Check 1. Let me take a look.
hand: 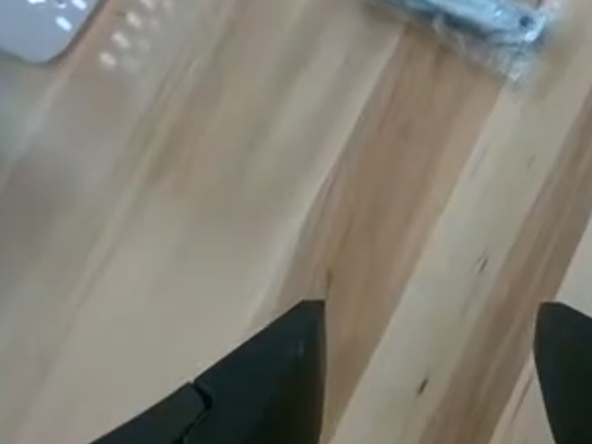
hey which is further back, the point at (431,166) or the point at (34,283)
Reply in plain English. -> Farther: the point at (34,283)
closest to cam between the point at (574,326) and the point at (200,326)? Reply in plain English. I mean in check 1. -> The point at (574,326) is closer.
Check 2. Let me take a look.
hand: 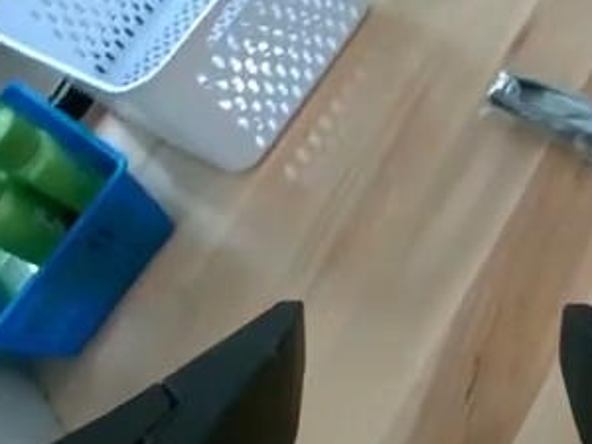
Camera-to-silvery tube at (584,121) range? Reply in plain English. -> I'd estimate 0.245 metres.
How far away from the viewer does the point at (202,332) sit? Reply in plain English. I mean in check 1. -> 0.228 metres from the camera.
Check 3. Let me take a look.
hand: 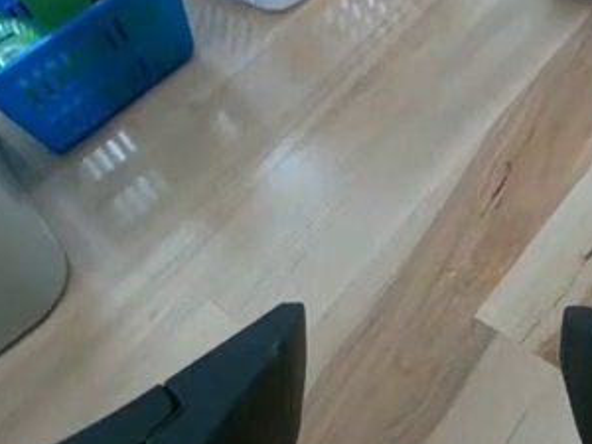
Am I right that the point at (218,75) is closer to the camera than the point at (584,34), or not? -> no
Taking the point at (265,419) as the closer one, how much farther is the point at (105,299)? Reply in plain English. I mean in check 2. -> Depth difference is 0.259 metres.
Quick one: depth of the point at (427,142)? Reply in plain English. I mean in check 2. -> That's 0.295 metres.
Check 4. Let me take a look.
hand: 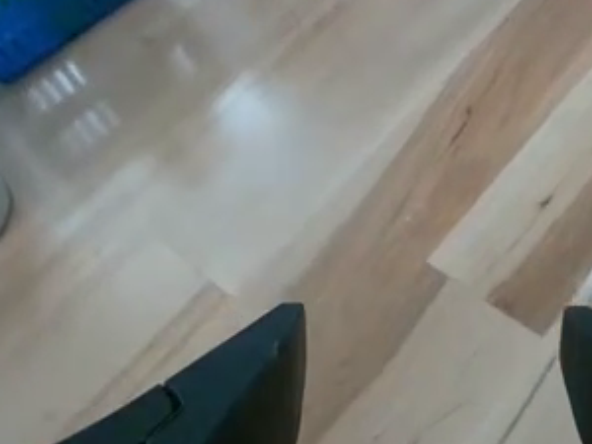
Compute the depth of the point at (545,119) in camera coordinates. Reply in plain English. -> 0.219 metres.
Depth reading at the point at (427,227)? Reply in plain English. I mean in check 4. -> Close to 0.208 metres.
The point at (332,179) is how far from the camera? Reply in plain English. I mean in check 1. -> It's roughly 0.227 metres from the lens.
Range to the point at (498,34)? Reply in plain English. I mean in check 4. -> Maybe 0.248 metres.
